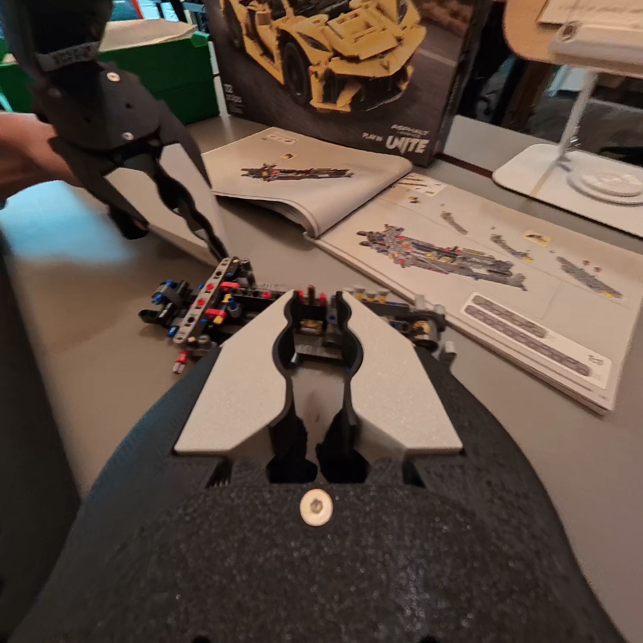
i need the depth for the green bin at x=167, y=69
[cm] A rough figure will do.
41 cm.
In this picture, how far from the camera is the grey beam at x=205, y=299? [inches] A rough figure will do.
8 in.
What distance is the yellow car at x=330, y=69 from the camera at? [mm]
354 mm.
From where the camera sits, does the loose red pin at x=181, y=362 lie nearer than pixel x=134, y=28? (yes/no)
Yes.
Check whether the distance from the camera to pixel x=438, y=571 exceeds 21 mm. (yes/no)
Yes.
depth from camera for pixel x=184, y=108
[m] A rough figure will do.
0.45 m.
